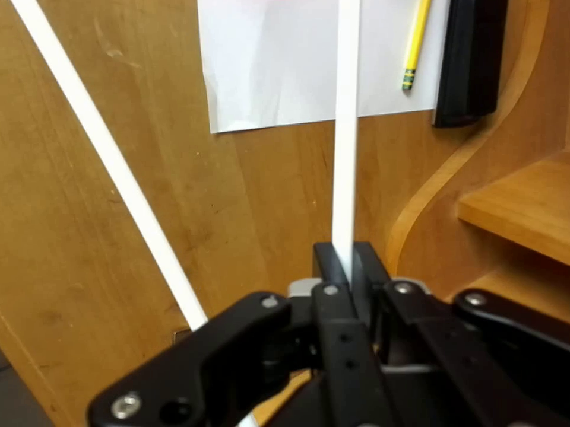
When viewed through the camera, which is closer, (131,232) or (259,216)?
(131,232)

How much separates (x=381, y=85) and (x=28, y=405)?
1.215 meters

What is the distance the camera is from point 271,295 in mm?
121

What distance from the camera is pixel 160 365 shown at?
94 mm

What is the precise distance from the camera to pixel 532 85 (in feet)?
1.263

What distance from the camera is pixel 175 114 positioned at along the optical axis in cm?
26.8

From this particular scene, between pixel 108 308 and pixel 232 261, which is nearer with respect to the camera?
pixel 108 308

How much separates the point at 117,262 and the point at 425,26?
0.278m

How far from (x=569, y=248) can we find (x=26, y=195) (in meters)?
0.355

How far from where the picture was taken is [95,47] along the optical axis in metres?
0.235

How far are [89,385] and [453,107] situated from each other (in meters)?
0.343

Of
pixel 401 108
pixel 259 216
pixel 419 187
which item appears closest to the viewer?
pixel 259 216

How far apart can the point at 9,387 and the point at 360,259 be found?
122.4 centimetres

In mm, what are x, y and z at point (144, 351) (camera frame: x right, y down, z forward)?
(-104, 102, 316)

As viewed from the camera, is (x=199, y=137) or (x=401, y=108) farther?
(x=401, y=108)

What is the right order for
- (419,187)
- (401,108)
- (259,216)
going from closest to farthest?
(259,216) → (401,108) → (419,187)

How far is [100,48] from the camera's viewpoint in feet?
0.775

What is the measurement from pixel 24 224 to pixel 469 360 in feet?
0.814

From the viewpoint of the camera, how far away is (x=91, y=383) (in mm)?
305

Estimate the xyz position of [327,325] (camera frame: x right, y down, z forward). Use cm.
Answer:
(1.0, 2.6, 10.2)

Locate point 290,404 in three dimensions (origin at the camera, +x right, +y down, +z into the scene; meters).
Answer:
(0.001, 0.038, 0.087)

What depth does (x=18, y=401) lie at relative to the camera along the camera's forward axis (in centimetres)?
107.8

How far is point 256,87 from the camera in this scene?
11.27 inches
